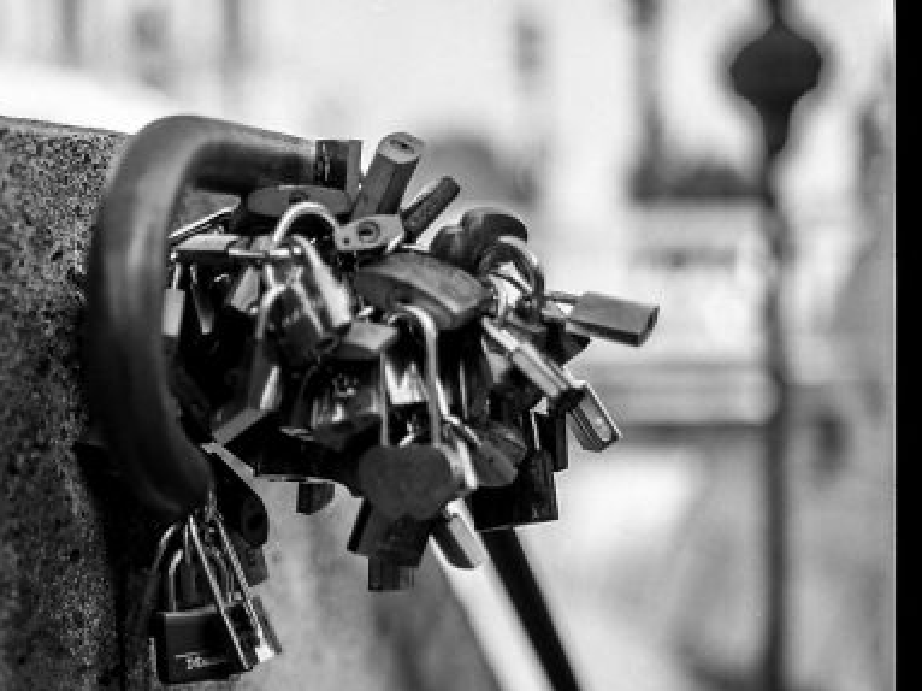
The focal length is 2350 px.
- Depth to the metal ring anchor, please.
Options: 20.1 in | 6.9 in | 11.8 in | 34.2 in
- 34.2 in
- In this picture, how far from the camera is the cluster of padlocks at <362, 388>?
Options: 36.7 in | 25.4 in
- 36.7 in
- In this photo, does the spot at pixel <509, 251> lie less than 90 in from the point the shot was taken from?
Options: No | Yes
- Yes
- What's the camera depth reading for the padlock at <232, 591>?
Options: 105.4 in | 63.7 in | 174.4 in | 38.5 in
- 38.5 in
- Find the depth of the spot at pixel <311, 350>.
Options: 36.0 in | 50.5 in
- 36.0 in
